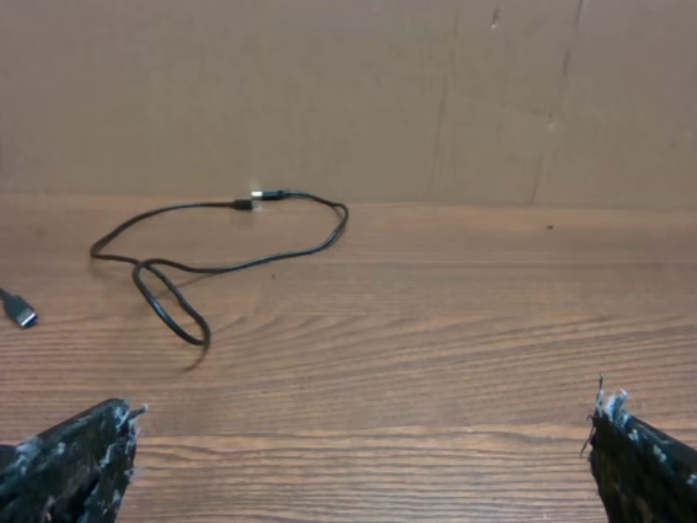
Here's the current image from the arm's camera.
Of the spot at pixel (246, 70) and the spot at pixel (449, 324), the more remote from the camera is the spot at pixel (246, 70).
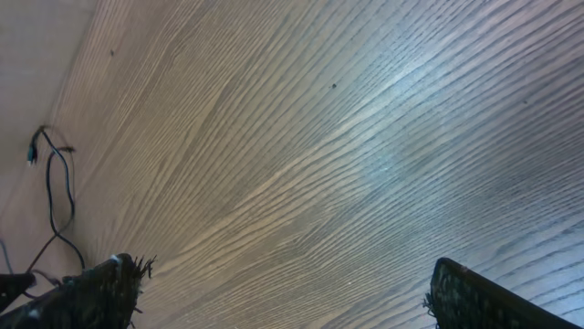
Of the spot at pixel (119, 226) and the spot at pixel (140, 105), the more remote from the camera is the spot at pixel (119, 226).
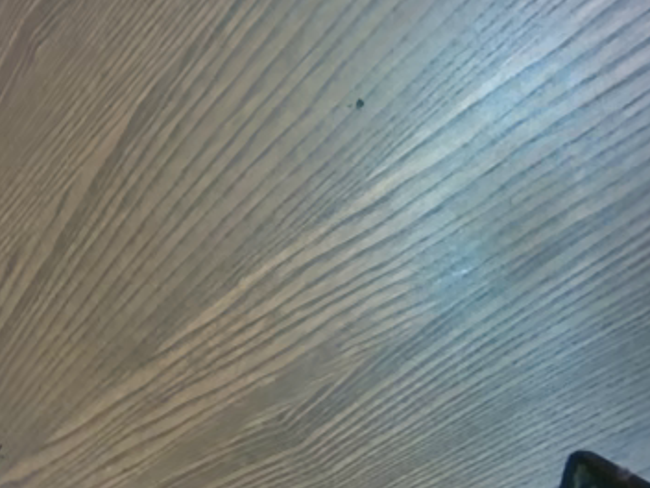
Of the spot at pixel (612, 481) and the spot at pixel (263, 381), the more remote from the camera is the spot at pixel (263, 381).
